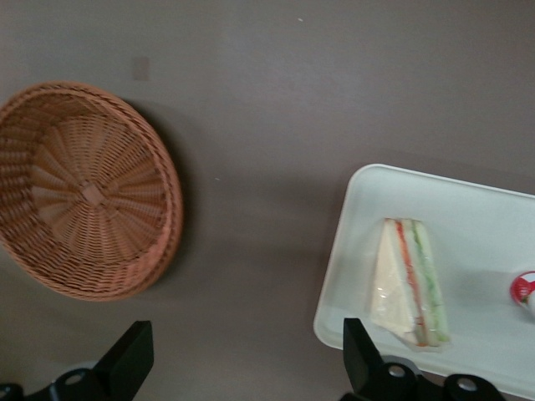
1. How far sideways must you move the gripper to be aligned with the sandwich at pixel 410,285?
For the fingers to line up with the sandwich at pixel 410,285, the hand should shift 0.168m to the right.
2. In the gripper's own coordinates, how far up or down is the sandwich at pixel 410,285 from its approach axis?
For the arm to point straight at the sandwich at pixel 410,285, its up/down shift in the end effector's frame is 0.067m down.
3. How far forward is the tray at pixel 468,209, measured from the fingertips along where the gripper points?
For the fingertips to be even with the tray at pixel 468,209, the arm must advance 0.237m.
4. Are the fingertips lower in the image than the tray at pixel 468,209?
Yes.
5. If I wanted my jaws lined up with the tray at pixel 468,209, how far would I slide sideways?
The arm's lateral step to align the jaws with the tray at pixel 468,209 is 0.258m to the right.
